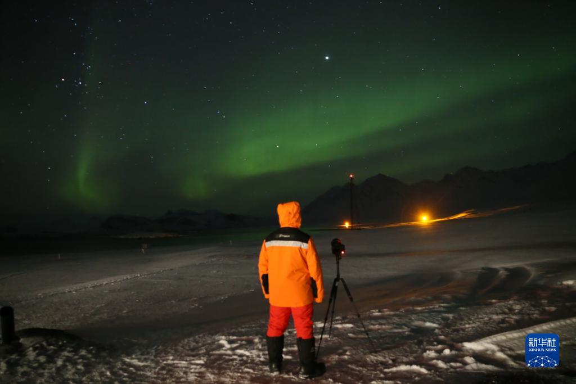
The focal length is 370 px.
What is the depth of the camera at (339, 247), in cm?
550.8
